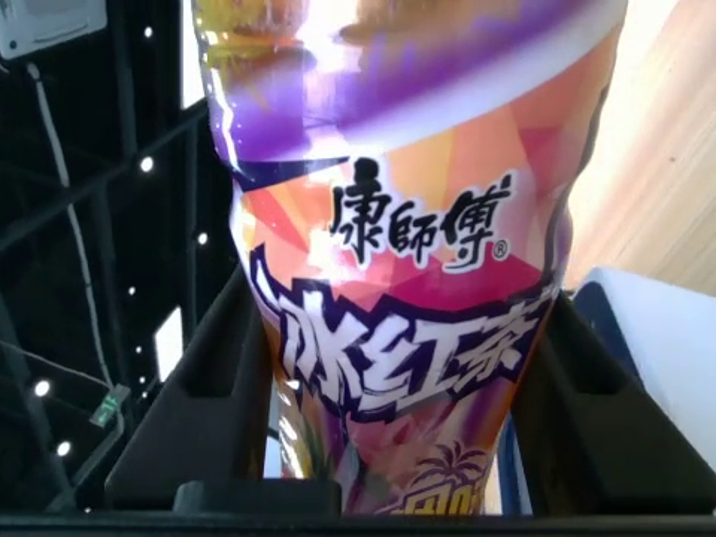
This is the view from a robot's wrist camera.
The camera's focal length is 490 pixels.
Distance from camera: which is greater, the surface at (376, 385) or the surface at (372, 142)?
The surface at (376, 385)
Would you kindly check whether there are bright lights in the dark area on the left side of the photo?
Yes, there are several.
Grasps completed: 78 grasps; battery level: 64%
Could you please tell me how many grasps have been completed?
78 grasps.
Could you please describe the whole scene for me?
A colorful bottle with Chinese lettering on its label fills the middle of the view, between the dark jaws of a gripper. On the left is a dark area dotted with bright lights, and on the right are a light wood-toned surface and a white object with a dark blue edge.
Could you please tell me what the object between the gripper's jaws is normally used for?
It is normally used for holding a drink.
What's the z-distance of the bottle @ (394, 269) from the camera (centimeters)?
7.0cm
